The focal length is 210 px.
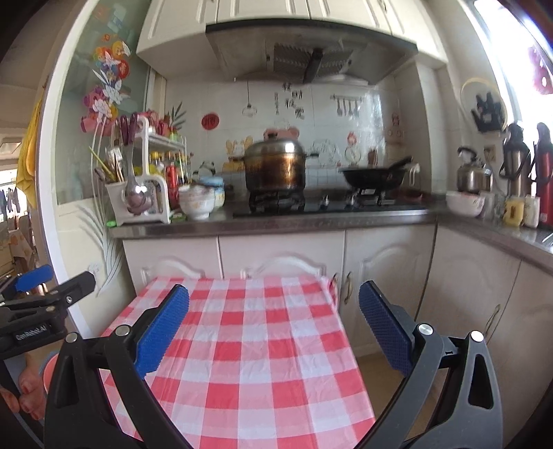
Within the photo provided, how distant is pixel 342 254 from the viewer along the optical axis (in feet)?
2.220

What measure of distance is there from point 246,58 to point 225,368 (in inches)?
46.09

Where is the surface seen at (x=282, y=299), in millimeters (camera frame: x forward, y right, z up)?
(551, 23, -202)

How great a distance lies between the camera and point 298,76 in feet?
3.072

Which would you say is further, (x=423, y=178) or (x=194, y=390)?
(x=423, y=178)

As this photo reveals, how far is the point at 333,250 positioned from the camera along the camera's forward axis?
0.673 metres

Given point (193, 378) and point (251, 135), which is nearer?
point (193, 378)

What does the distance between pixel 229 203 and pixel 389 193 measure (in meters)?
0.789

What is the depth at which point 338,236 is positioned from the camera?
66.3 cm

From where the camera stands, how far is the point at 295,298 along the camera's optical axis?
0.555 metres

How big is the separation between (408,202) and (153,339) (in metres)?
0.989

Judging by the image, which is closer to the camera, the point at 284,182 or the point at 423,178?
the point at 284,182

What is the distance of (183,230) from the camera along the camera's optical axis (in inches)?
24.82

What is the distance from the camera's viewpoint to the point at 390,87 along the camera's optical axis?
3.245 ft

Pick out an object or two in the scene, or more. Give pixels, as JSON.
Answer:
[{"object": "window", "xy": [498, 51]}]

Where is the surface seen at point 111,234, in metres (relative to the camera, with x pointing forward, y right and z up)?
(0.629, -0.615, -0.034)

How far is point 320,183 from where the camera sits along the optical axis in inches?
44.60

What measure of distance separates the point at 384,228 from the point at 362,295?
2.095 ft
